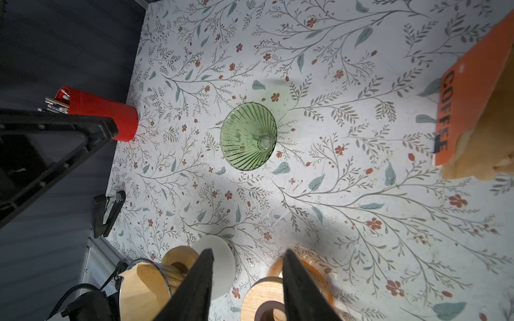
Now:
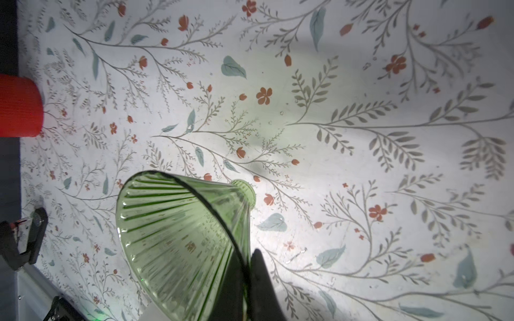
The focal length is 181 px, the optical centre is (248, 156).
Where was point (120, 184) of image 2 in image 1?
[184, 163]
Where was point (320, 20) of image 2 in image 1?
[302, 59]
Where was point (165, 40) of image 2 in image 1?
[221, 76]
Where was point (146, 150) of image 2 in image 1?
[204, 137]
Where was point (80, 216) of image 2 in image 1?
[151, 190]
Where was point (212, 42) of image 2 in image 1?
[247, 74]
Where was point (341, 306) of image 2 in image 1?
[325, 215]
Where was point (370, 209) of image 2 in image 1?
[335, 149]
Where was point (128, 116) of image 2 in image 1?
[195, 119]
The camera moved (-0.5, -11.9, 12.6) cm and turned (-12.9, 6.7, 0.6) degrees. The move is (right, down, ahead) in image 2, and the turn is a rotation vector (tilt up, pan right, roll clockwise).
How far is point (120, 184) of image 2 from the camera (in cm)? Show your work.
Same point in image 1: (184, 163)
Lens distortion: small
With the camera's turn undone = (184, 163) rotated by (12.9, -6.7, -0.6) degrees = (157, 122)
Parallax in y = 122 − 184 = -62 px
Pixels from centre = 122 − 156 = -34 px
Depth = (focal length × move down − pixels from centre × move ahead) ÷ parallax = (181 × (-11.9) − (-34) × 12.6) ÷ (-62) = (-2153.9 − (-428.4)) ÷ (-62) = -1725.5 ÷ (-62) = 27.8 cm
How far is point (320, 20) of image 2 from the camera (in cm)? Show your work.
Same point in image 1: (302, 59)
Lens distortion: small, but non-square pixels can throw off triangulation
Depth by eye ≈ 15.6 cm
